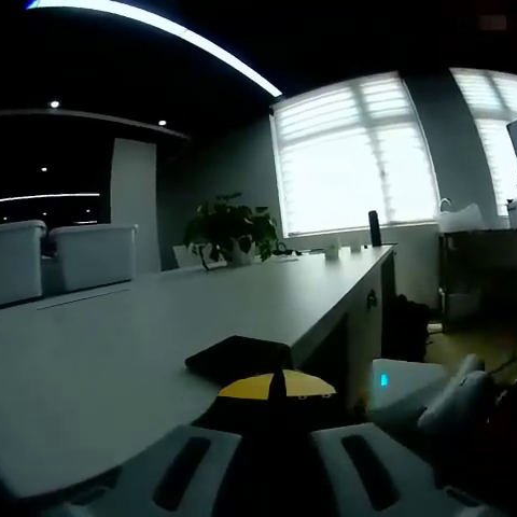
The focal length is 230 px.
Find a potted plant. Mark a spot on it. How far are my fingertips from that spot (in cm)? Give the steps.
Where the fingertips would meet: at (271, 349), depth ≈ 12.4 cm
Potted plant: at (237, 231), depth ≈ 92.7 cm
Forward = object depth - fingertip depth = 92.7 - 12.4 = 80.3 cm
Right of the fingertips ≈ -15.9 cm
Down from the fingertips ≈ -18.0 cm
Straight-line distance = √(forward² + right² + down²) = √(80.3² + (-15.9)² + (-18.0)²) = 83.8 cm
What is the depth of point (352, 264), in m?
0.56
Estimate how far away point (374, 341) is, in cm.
50.9
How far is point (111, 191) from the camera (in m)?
2.25
